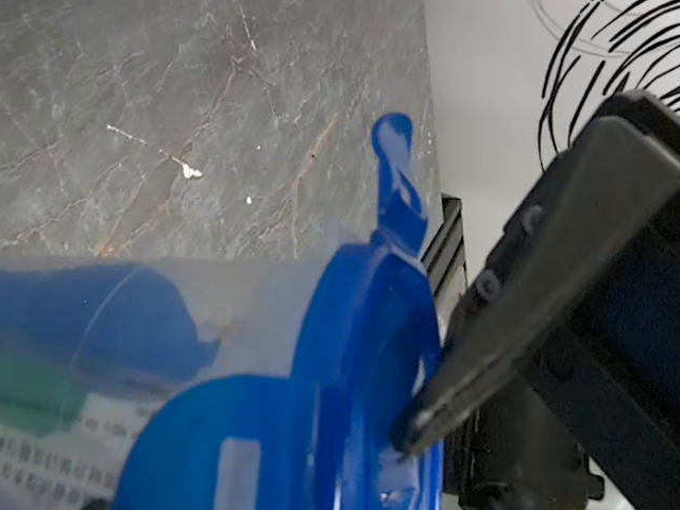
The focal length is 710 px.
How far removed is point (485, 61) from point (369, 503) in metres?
0.65

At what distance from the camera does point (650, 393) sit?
0.17 m

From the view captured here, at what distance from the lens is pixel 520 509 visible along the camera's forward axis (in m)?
0.09

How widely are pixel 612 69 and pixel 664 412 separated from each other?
0.57 metres

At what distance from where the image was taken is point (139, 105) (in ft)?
0.94

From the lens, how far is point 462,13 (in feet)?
2.28

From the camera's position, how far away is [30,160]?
23.7cm

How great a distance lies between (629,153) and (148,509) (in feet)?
0.36

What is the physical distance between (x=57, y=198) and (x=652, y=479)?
19.8 cm

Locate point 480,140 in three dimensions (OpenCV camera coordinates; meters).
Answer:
(0.146, -0.115, 0.744)

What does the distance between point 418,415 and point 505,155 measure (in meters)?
0.65

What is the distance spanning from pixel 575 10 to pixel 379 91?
9.58 inches

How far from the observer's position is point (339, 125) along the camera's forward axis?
18.98 inches

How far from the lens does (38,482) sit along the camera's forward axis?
12.2 cm

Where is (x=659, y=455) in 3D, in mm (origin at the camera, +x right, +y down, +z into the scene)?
(70, 39, 170)

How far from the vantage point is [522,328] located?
0.13 m

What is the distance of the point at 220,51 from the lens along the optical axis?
33.8 cm

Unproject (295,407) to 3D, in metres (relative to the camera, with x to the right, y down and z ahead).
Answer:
(-0.006, 0.018, 0.098)
